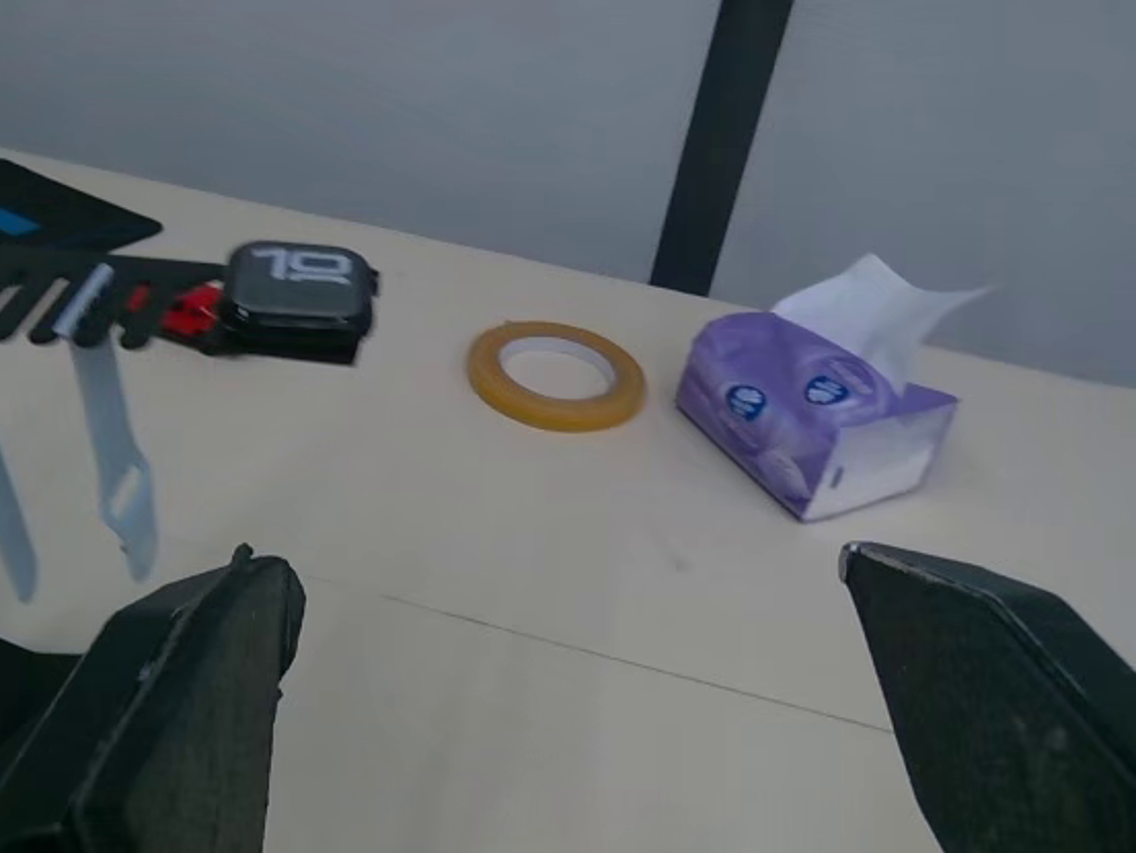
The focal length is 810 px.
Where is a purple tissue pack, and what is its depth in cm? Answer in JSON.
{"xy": [796, 410], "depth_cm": 43.7}
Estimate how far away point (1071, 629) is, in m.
0.07
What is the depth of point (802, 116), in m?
0.69
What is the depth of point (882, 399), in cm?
42.2
